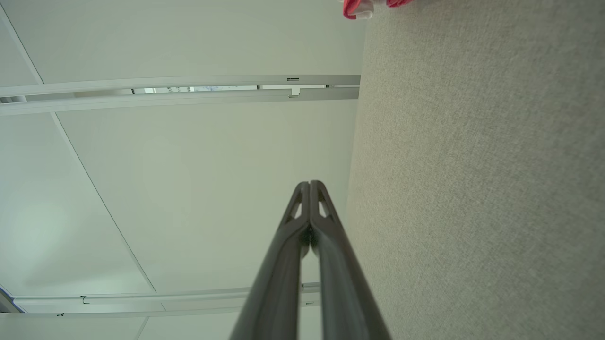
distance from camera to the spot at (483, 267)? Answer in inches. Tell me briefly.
Somewhere near 6.5 inches.
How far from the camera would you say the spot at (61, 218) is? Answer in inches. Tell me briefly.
I'd estimate 35.1 inches.
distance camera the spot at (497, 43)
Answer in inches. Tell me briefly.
5.6 inches.
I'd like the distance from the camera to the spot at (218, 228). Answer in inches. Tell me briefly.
It's about 38.7 inches away.
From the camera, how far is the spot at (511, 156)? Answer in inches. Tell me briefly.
Its depth is about 5.5 inches.
